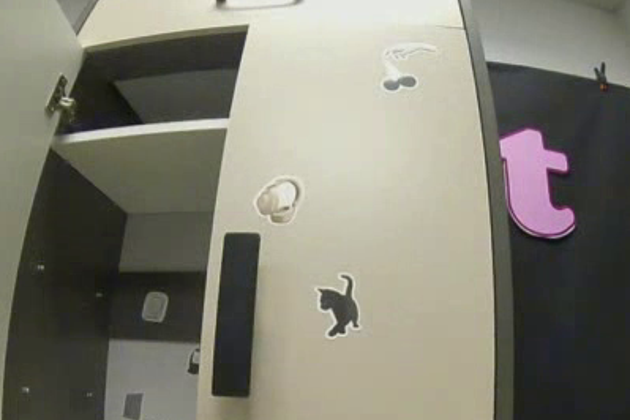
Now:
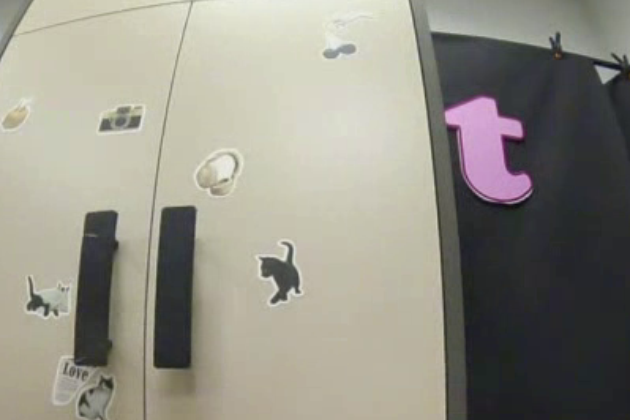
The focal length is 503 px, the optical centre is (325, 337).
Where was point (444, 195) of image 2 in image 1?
[498, 228]
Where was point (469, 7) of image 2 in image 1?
[517, 35]
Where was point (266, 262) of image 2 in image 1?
[325, 295]
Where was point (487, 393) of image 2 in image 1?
out of view
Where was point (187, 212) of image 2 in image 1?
[249, 239]
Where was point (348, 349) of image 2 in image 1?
[402, 383]
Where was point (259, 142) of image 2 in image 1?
[321, 174]
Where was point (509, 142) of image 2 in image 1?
[553, 176]
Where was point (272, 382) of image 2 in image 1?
[327, 412]
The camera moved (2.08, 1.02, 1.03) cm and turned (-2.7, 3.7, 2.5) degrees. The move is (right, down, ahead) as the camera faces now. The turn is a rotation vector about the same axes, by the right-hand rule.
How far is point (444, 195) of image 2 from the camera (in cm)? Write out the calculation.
In image 1: (498, 228)
Lens distortion: too large to triangulate
Depth by eye: about 44.3 cm
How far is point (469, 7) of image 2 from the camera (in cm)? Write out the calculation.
In image 1: (517, 35)
Lens distortion: too large to triangulate
Depth by eye: about 149.9 cm
